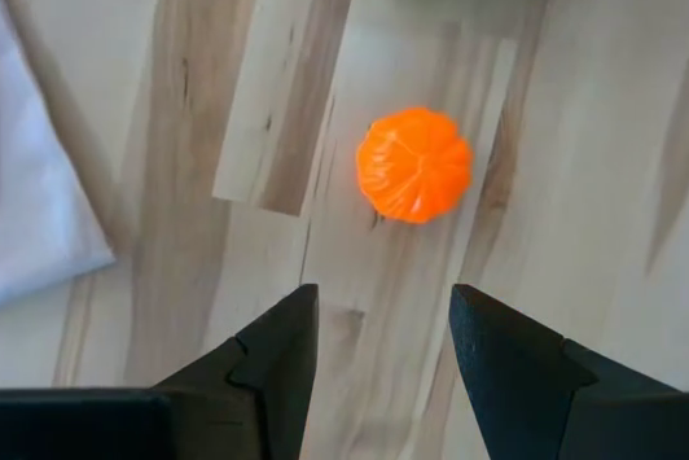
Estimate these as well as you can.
To line the gripper up with the orange, it should move 0.6 inches to the right and 1.0 inches up.
Straight-line range from the fingertips to the pink cloth at (23, 235): 7.2 inches.
Only counting the approach direction, the orange is forward of the fingertip plane by 3.4 inches.
